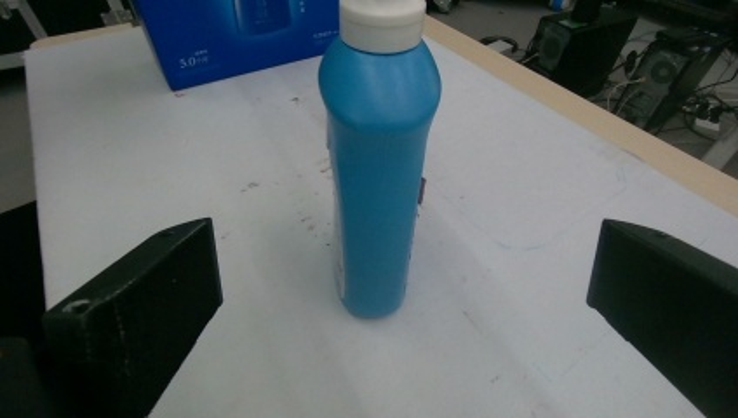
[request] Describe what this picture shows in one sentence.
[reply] A blue bottle with a white cap stands on a white tabletop between two black gripper fingers, with a blue box behind it and computer equipment in the background.
[request] Could you figure out which of the spot at (312, 115) and the spot at (368, 117) is farther away?
[reply] The spot at (312, 115).
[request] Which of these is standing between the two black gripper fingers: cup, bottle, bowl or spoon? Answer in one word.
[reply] Bottle
[request] Straight-line distance, the spot at (268, 284) to the spot at (448, 51)?
[reply] 42.5 cm.
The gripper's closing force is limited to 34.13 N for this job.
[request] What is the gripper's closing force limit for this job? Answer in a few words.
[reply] 34.13 N
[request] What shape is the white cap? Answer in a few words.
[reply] Short and round, like a cylinder
[request] What distance separates the spot at (448, 51) from the camera?
[reply] 53.5 cm.
